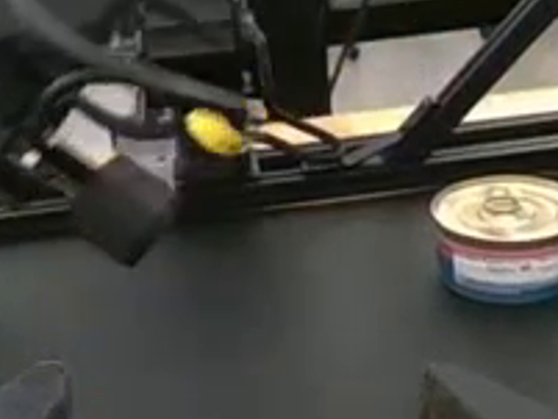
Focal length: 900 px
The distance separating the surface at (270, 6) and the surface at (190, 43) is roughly 40.4 cm.
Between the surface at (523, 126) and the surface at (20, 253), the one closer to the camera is the surface at (20, 253).
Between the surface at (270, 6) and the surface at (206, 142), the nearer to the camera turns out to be the surface at (206, 142).
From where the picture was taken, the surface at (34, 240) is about 66.7 cm away.
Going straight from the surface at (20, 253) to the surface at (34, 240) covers 2.1 cm.
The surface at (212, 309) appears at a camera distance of 56.0 cm.
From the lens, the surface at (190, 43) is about 62.4 cm away.
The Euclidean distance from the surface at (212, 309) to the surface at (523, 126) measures 32.7 cm.
